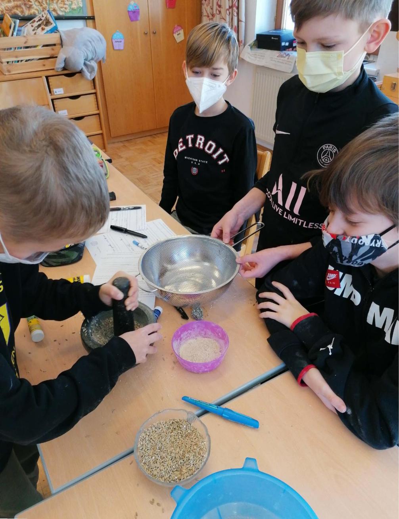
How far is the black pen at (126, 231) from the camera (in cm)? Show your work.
Edges: (110, 226), (147, 236)
Real span across the line of sight ≈ 12.8 cm
Span in the image = √((147 - 110)² + (236 - 226)²) = 38 px
Focal length ≈ 380 px
Distance from the camera = focal length · real span / span in the image = 380 · 12.8 / 38 = 128.0 cm
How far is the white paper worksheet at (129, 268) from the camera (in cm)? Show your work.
Edges: (91, 282), (145, 283)
Real span across the line of sight ≈ 15.8 cm
Span in the image = √((145 - 91)² + (283 - 282)²) = 54 px
Distance from the camera = focal length · real span / span in the image = 380 · 15.8 / 54 = 111.2 cm
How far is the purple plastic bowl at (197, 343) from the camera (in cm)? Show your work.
Edges: (171, 344), (228, 344)
Real span across the line of sight ≈ 13.3 cm
Span in the image = 228 - 171 = 57 px
Distance from the camera = focal length · real span / span in the image = 380 · 13.3 / 57 = 88.7 cm
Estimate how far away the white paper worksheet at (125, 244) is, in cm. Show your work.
Edges: (88, 251), (175, 234)
Real span across the line of sight ≈ 28.5 cm
Span in the image = √((175 - 88)² + (251 - 234)²) = 89 px
Distance from the camera = focal length · real span / span in the image = 380 · 28.5 / 89 = 121.7 cm
